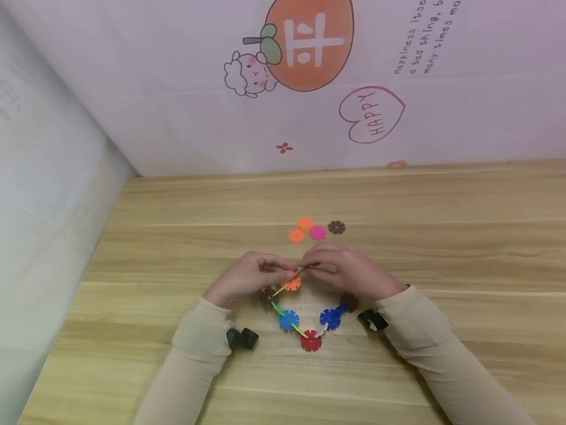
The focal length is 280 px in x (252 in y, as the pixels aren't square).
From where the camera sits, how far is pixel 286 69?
1.444ft

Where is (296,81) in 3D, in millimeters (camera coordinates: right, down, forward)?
(21, -236, 460)

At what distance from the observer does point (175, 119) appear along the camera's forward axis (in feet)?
1.77

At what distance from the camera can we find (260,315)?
47.2 centimetres

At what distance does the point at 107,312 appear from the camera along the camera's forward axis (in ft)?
1.57

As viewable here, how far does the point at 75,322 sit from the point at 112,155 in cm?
39.1

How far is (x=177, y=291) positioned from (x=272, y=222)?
9.22 inches

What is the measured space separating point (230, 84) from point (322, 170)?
29.3 centimetres

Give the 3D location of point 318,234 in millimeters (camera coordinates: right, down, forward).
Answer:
(68, 47, 562)

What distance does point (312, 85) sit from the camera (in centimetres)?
46.6

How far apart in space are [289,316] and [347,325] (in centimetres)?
9.4

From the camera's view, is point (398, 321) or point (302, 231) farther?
point (302, 231)

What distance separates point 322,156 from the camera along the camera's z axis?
62.3 cm

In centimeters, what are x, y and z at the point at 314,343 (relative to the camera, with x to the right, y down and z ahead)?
(4.7, 22.3, 43.7)

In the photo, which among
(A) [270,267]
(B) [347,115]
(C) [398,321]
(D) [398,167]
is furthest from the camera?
(D) [398,167]

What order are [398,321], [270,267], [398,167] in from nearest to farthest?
[398,321], [270,267], [398,167]

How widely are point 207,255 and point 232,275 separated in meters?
0.15

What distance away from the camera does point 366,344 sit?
17.60 inches

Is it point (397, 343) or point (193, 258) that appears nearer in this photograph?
point (397, 343)

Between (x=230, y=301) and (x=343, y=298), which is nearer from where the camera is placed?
(x=230, y=301)

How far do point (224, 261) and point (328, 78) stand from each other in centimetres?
39.7

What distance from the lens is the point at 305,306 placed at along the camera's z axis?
48.1cm

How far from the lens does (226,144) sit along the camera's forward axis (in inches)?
22.98
